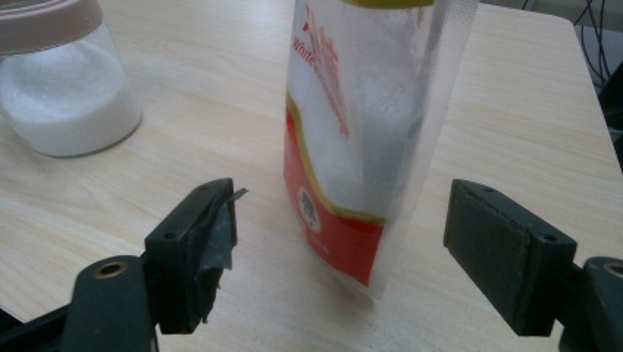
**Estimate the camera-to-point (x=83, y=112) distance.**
202 mm

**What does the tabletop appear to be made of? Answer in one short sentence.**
It appears to be made of light-coloured wood.

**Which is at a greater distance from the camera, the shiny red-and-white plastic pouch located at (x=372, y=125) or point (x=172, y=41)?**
point (x=172, y=41)

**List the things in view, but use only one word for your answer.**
Kitchenware

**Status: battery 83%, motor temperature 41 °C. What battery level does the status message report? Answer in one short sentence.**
The battery level is 83%.

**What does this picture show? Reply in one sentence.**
A plastic packet stands on a pale wooden table between two dark gripper fingers, with a lidded jar of white grains off to the left.

